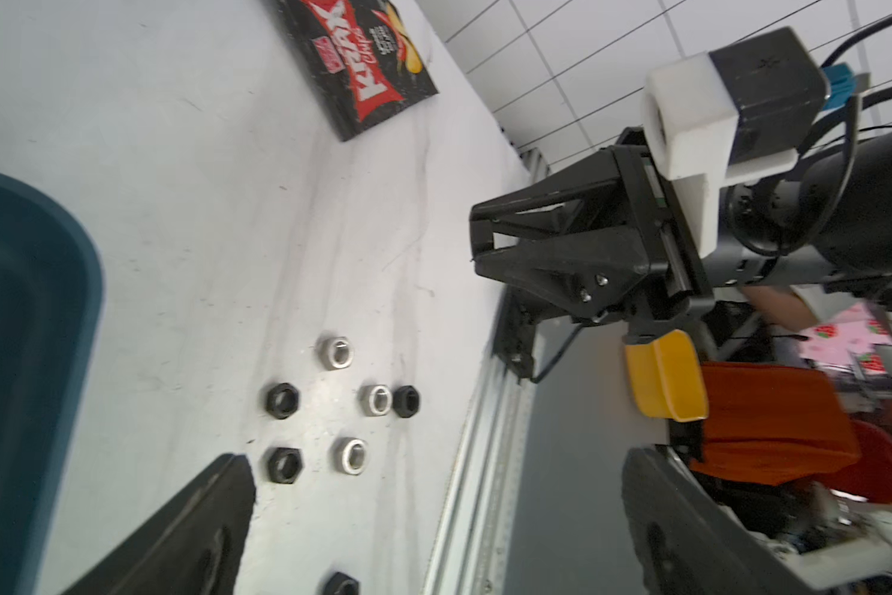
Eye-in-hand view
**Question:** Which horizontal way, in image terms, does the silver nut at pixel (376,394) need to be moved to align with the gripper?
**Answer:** right

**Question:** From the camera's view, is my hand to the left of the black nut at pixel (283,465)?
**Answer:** no

